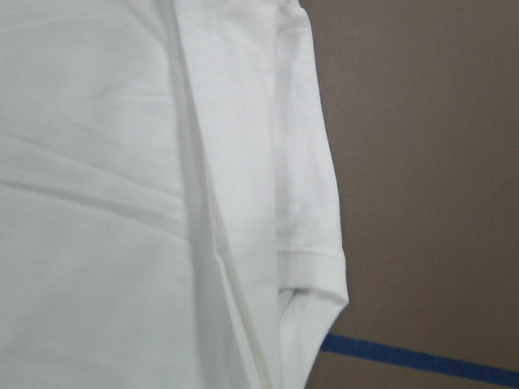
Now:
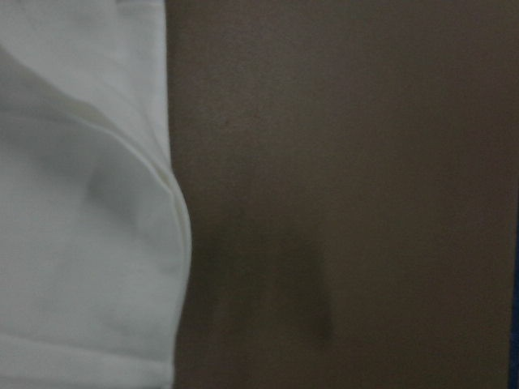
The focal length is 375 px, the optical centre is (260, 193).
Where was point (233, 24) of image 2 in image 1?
[371, 38]
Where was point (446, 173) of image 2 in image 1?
out of view
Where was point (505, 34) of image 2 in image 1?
out of view
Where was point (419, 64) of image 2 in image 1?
[503, 57]
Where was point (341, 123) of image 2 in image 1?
[450, 101]
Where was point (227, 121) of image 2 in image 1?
[375, 101]
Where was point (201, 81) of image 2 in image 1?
[357, 76]
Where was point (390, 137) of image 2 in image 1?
[486, 110]
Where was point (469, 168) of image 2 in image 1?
out of view
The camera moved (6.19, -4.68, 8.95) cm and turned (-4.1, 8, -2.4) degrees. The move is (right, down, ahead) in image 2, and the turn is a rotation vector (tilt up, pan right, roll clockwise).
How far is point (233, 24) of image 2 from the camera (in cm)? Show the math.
Same point in image 1: (371, 38)
Lens distortion: small
With the camera's turn undone = (371, 38) rotated by (4.1, -8, 2.4) degrees = (325, 15)
Shift in x = 325 - 233 = 92 px
Pixels from centre = 325 - 260 = 65 px
Depth = (focal length * move right - pixels from centre * move ahead) / shift = (375 * 6.19 - 65 * 8.95) / 92 = (2321.25 - 581.75) / 92 = 1739.5 / 92 = 18.9 cm
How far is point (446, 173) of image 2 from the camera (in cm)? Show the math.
Same point in image 1: out of view, so can't triangulate
Estimated depth: about 23.5 cm
